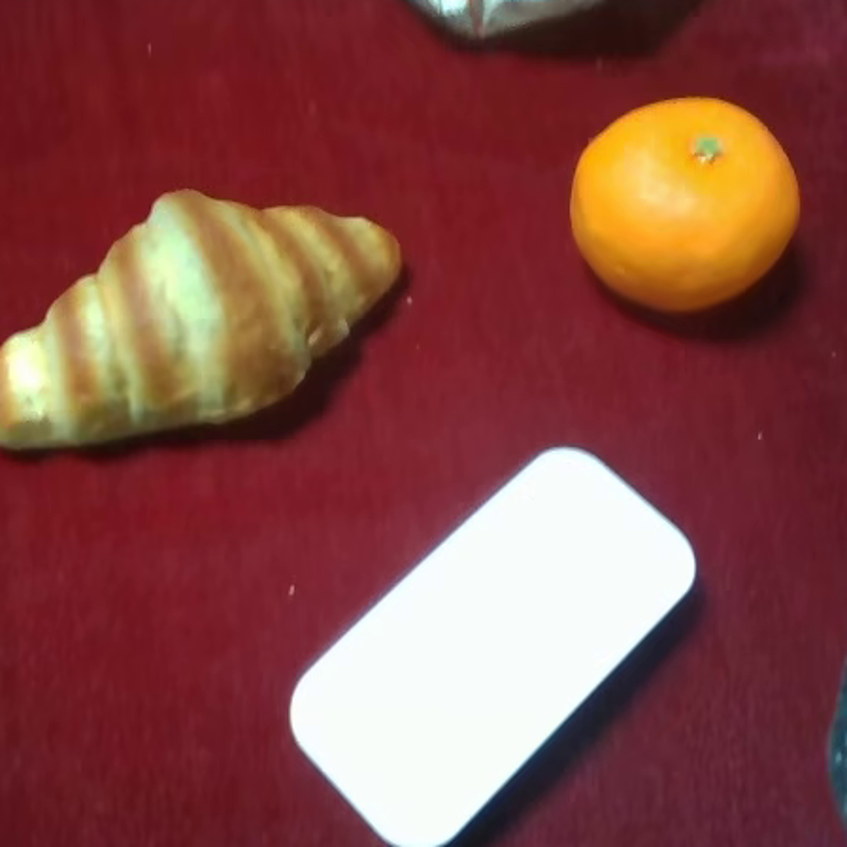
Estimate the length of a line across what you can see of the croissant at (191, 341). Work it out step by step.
True span ~ 7.3 cm
Endpoints: (108, 252), (255, 409)
Span in the image = sqrt((255 - 108)**2 + (409 - 252)**2) = 215 px
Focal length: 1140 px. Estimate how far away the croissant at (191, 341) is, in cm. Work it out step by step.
Distance = focal length * true span / span in the image = 1140 * 7.3 / 215 = 38.7 cm
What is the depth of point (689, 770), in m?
0.35
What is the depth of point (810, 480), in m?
0.39
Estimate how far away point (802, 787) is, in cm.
34.6
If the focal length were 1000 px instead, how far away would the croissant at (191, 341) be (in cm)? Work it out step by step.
Distance = focal length * true span / span in the image = 1000 * 7.3 / 215 = 34.0 cm
